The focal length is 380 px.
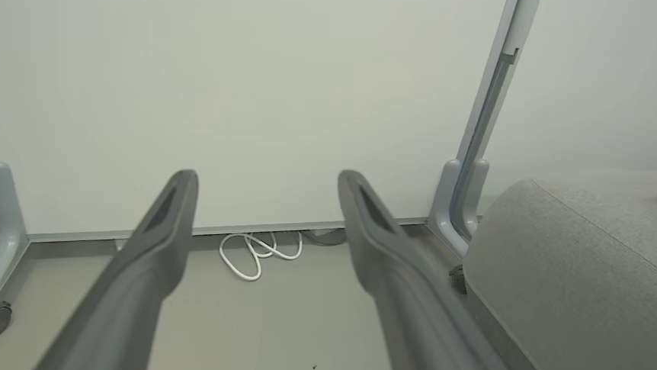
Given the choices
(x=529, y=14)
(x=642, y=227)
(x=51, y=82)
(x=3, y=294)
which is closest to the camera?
(x=642, y=227)

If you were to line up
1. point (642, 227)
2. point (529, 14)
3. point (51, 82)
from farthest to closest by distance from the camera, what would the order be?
point (529, 14) → point (51, 82) → point (642, 227)

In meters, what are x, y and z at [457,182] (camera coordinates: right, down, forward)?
(0.310, -0.008, 0.951)

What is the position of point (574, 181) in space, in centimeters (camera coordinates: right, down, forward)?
(37.6, -0.6, 61.8)

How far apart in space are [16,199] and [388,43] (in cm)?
77.4

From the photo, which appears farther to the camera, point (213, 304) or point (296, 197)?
point (296, 197)

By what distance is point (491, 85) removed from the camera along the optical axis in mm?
840

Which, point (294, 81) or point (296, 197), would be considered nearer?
point (294, 81)

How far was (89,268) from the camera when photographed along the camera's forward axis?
736 mm

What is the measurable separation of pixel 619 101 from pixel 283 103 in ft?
2.728

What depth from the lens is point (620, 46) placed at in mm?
876

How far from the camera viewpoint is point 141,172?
689 millimetres

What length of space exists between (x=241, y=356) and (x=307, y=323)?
5.54 inches

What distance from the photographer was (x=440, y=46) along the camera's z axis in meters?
0.747

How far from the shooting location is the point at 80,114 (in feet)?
1.969

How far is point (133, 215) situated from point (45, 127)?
0.778 feet

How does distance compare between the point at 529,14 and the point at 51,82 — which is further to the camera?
the point at 529,14

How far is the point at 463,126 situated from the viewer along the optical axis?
0.866 metres

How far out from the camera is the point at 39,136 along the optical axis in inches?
23.44

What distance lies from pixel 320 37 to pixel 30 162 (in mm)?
584

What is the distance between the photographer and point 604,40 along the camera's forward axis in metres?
0.852

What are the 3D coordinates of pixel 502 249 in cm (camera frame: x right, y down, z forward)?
(27.9, 10.3, 65.0)

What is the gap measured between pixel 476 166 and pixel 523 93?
19.1cm
